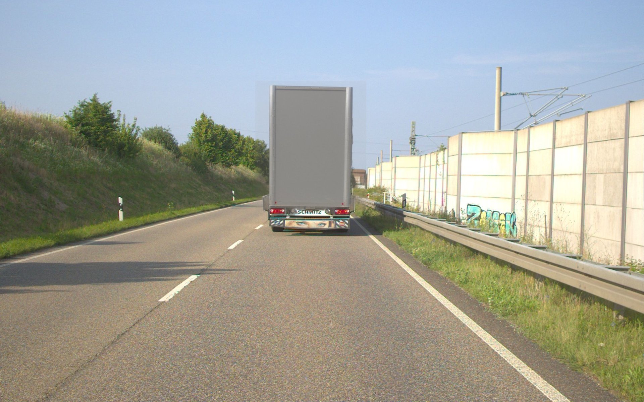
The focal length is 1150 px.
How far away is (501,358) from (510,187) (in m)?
42.9

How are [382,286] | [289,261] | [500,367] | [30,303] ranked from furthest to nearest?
1. [289,261]
2. [382,286]
3. [30,303]
4. [500,367]

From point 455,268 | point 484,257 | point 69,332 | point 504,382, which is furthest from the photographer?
point 484,257

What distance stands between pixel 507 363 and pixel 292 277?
355 inches

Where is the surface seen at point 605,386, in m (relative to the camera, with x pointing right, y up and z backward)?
(2.18, -1.43, -8.75)

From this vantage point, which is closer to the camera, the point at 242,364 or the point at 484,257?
the point at 242,364

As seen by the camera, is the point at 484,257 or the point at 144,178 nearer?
the point at 484,257

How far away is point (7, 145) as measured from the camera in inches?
1767

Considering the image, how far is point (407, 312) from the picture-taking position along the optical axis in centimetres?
1366

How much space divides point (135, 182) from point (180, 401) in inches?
2239

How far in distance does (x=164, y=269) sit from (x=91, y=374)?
1070 centimetres

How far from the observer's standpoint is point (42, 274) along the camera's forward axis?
18845 millimetres

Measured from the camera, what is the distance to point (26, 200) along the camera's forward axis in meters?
38.7

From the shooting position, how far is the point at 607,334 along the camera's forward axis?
10.8 meters

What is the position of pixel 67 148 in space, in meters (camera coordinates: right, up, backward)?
(-12.33, 2.37, -56.15)

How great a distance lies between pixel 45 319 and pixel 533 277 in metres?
7.11

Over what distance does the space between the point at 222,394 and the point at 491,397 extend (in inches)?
77.0

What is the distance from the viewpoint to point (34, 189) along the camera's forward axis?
137 feet

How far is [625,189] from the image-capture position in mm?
34185

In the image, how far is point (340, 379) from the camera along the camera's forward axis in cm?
914

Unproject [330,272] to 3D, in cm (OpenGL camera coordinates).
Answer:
(18, -128, -1961)

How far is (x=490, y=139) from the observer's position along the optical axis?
54049 mm

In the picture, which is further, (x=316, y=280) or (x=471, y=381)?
(x=316, y=280)
